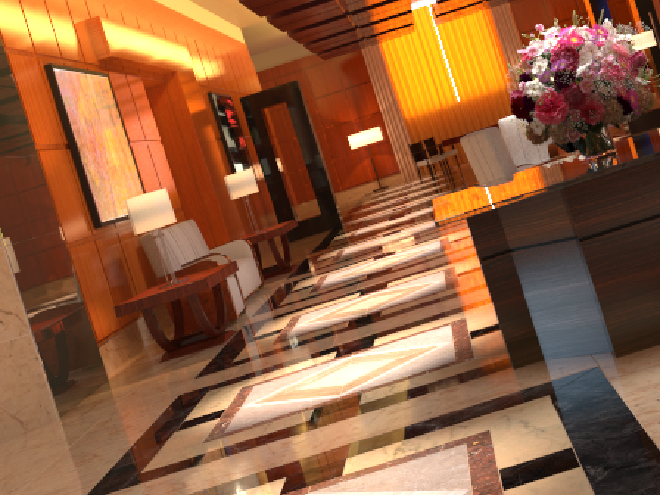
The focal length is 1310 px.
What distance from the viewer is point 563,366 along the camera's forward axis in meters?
5.37

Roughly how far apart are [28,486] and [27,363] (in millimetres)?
2227

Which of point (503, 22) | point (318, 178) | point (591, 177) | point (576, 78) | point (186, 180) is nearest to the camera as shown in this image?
point (591, 177)

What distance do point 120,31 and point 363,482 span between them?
10002 mm

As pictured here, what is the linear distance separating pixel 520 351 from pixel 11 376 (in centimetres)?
435

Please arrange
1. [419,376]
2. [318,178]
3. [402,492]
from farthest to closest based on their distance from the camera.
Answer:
[318,178], [419,376], [402,492]

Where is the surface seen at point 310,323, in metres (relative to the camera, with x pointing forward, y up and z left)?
(9.64, -0.55, 0.14)

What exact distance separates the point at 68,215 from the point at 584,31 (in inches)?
235

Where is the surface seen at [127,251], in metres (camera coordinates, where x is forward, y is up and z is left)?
(12.06, -0.02, 1.83)

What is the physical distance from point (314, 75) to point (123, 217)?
21148 millimetres

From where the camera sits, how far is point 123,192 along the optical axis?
40.4 feet

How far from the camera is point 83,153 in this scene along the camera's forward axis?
37.2 ft

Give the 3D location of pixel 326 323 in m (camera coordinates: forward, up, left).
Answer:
(9.33, -0.53, 0.02)

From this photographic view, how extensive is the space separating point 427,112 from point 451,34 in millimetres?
2051

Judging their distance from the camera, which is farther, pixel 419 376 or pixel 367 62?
pixel 367 62

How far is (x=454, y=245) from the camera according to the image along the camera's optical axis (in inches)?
472

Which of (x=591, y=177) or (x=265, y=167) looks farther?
(x=265, y=167)

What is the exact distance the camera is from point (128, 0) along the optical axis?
15711mm

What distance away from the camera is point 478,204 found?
17.3 ft

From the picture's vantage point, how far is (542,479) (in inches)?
155

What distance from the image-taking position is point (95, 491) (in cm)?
602

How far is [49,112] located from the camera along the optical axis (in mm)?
10874

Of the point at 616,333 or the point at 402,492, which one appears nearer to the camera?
the point at 402,492
